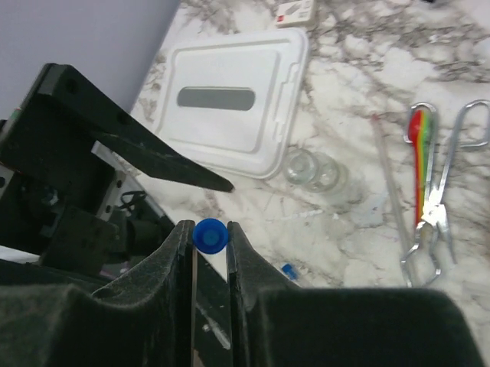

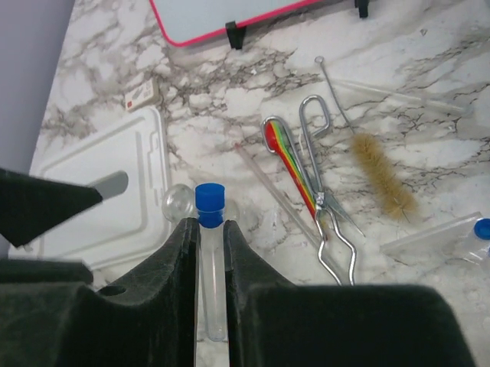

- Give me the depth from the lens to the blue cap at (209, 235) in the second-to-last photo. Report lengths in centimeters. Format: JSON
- {"result_cm": 12.2}
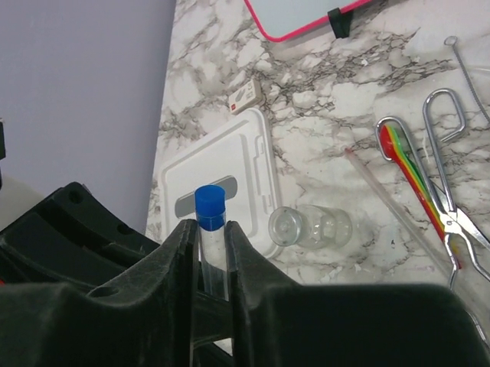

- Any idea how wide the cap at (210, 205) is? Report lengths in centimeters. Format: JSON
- {"result_cm": 1.2}
